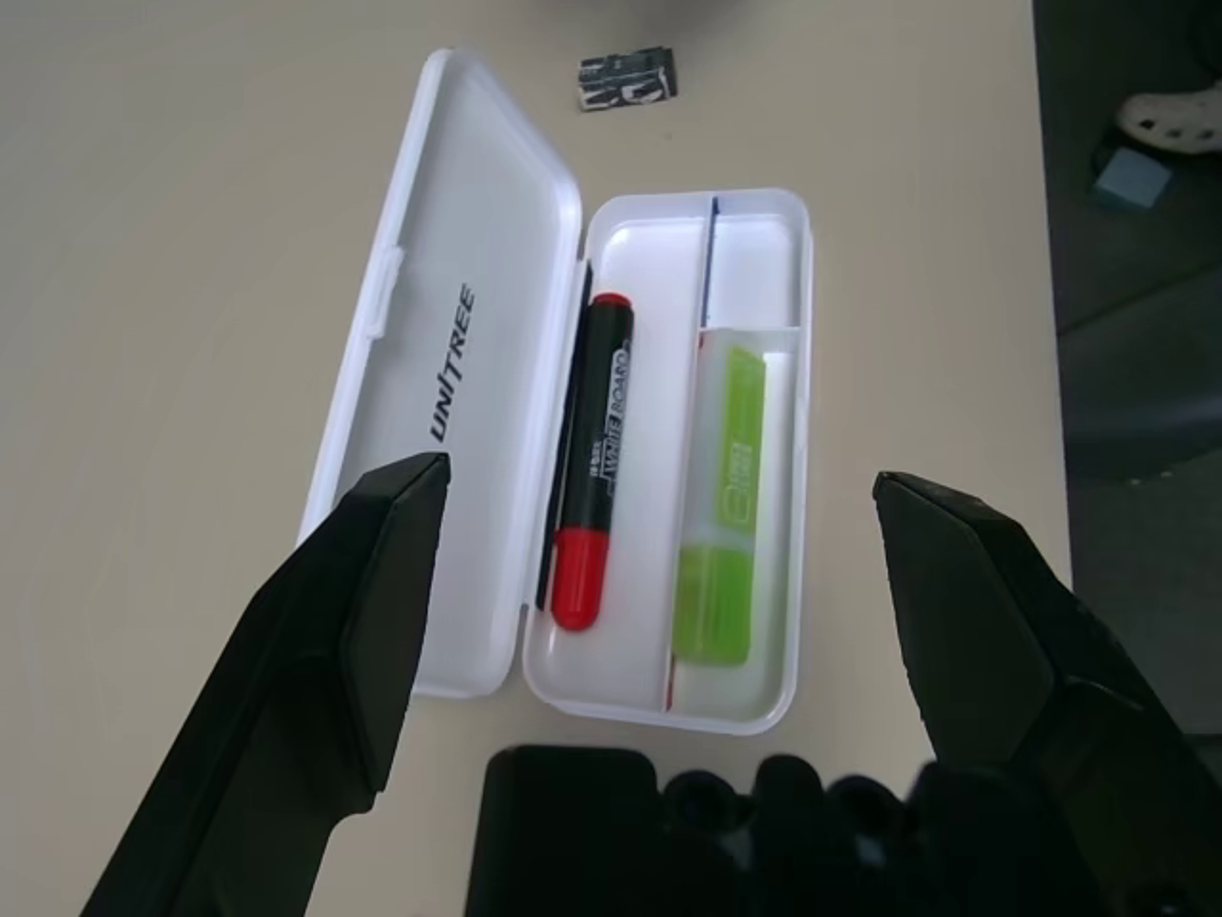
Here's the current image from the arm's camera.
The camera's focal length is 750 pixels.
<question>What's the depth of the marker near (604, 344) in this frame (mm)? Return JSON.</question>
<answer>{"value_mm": 279}</answer>
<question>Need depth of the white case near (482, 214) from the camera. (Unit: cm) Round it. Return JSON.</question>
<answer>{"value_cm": 26}</answer>
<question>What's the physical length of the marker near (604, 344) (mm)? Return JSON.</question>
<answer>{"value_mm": 125}</answer>
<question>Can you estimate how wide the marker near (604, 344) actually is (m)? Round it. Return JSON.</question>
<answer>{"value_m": 0.02}</answer>
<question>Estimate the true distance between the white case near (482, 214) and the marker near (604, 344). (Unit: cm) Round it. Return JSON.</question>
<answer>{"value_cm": 6}</answer>
